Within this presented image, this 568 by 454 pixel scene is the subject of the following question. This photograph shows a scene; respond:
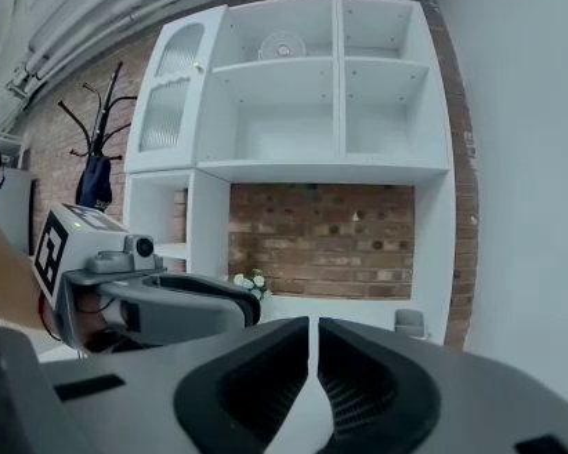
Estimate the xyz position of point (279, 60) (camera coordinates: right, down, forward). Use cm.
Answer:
(-2.7, -48.9, 51.5)

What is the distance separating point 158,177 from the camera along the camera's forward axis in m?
0.616

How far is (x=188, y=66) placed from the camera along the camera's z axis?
565 mm

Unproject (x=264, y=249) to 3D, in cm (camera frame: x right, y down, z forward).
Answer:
(-7.9, 9.0, 85.3)

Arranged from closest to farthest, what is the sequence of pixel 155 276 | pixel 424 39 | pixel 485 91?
pixel 155 276 < pixel 424 39 < pixel 485 91

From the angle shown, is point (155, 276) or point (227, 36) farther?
point (227, 36)

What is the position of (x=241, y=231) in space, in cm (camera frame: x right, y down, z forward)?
(-17.9, 1.8, 87.4)

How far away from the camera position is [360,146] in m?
0.695

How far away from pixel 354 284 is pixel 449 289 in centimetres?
38.4

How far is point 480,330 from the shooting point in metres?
0.577

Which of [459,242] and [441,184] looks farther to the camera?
[459,242]

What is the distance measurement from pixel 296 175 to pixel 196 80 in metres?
0.438

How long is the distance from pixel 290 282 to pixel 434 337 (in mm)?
546

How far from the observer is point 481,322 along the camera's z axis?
0.576m

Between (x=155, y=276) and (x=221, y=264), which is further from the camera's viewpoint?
(x=221, y=264)

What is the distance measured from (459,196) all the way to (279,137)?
0.763 meters

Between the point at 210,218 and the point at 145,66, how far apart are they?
1.212 m

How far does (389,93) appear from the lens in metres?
0.585

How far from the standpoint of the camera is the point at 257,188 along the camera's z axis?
2.797 ft

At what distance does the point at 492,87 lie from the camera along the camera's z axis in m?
0.449

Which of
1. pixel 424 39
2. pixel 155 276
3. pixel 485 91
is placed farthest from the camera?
pixel 485 91

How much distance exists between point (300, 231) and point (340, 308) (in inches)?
12.93

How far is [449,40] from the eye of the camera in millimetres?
617
